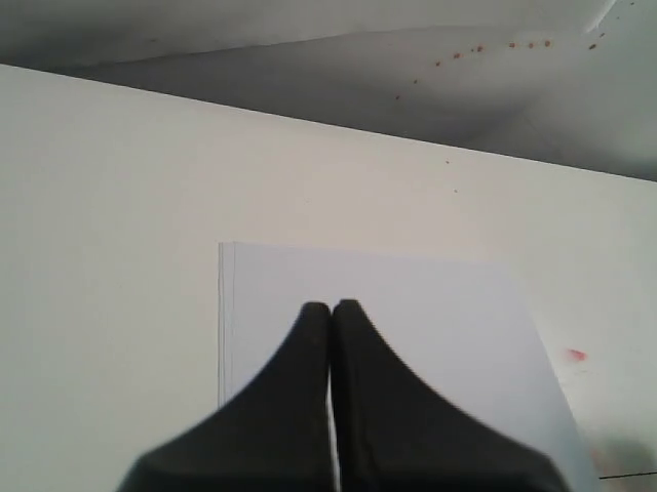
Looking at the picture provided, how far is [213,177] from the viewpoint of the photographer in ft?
1.652

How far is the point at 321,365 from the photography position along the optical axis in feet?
0.283

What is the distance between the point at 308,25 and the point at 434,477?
64.2 cm

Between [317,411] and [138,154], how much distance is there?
467 millimetres

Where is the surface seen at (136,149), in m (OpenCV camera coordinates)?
(-0.186, -0.072, 0.494)

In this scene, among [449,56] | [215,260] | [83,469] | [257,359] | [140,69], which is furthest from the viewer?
[449,56]

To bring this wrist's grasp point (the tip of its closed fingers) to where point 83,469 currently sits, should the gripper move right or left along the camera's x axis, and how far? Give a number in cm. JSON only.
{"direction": "left", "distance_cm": 15.0}

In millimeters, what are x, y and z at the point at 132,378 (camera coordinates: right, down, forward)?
(-135, 108, 355)

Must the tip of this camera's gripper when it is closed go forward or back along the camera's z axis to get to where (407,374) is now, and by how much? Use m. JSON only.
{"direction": "back", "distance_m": 0.036}

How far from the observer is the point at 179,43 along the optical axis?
62.6 cm

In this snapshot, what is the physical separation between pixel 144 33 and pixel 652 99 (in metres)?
0.768

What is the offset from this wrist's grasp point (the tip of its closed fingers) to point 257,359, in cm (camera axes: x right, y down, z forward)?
(-5.6, 7.4, 27.5)

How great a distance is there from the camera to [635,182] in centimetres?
80.5

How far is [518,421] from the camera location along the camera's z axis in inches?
17.25

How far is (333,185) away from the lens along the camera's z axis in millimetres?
558

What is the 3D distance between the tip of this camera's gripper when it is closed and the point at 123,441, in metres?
0.270

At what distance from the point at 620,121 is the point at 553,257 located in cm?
38.8

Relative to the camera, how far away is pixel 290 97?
72.2 centimetres

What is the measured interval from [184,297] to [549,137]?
2.281 feet

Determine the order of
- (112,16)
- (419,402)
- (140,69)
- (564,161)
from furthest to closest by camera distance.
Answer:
(564,161), (140,69), (112,16), (419,402)

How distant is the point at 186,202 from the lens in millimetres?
472

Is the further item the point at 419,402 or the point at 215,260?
the point at 215,260

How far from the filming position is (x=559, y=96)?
79.2 centimetres

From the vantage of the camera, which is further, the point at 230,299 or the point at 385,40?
the point at 385,40

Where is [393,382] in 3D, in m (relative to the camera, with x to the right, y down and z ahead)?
(0.010, 0.025, 0.080)

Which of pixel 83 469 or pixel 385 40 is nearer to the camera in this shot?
pixel 83 469

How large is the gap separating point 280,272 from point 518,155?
590mm
